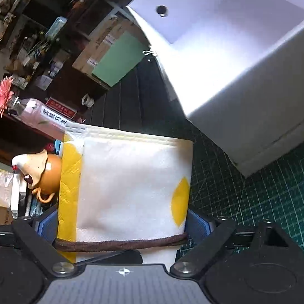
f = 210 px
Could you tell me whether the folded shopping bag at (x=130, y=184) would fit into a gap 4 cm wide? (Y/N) N
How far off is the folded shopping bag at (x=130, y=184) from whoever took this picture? 11.1 cm or so.
